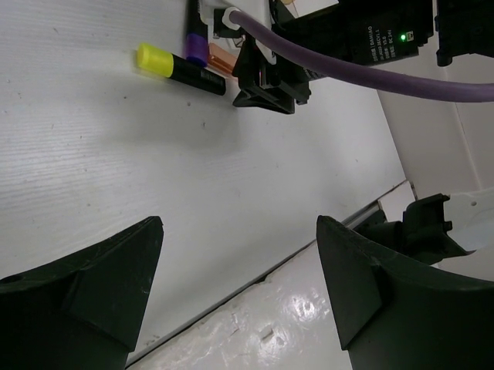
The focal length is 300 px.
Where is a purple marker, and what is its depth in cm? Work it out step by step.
Location: (196, 40)
Endpoints: (187, 33), (207, 33)
Size in pixels = 207 − 187 = 20 px
Actual size ≈ 2.3 cm
Depth = focal length × actual size / size in pixels = 300 × 2.3 / 20 = 34.5 cm
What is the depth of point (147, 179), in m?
0.278
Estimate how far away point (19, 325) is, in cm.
5.8
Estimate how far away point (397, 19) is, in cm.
21.8
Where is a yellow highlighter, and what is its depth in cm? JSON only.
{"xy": [157, 61], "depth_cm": 29.5}
